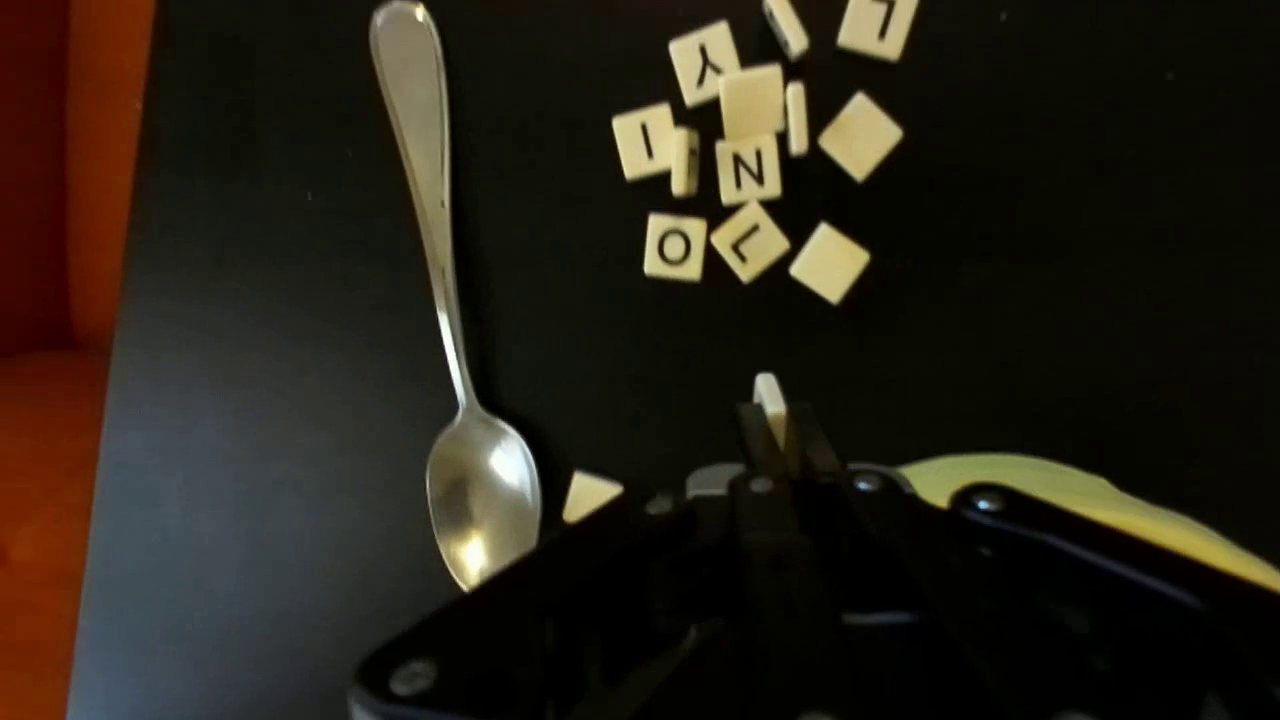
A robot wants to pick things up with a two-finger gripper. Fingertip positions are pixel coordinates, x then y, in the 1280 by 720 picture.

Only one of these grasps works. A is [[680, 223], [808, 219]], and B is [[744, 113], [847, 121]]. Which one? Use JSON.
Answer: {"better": "B", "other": "misses"}

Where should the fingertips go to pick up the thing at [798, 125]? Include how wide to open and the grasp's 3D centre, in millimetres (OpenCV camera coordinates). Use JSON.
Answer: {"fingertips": [[749, 128], [839, 118]], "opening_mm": 27, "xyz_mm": [46, -73, 223]}

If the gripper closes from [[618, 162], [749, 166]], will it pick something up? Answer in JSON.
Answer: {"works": true}

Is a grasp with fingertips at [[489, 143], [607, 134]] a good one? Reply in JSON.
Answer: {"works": false, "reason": "misses"}

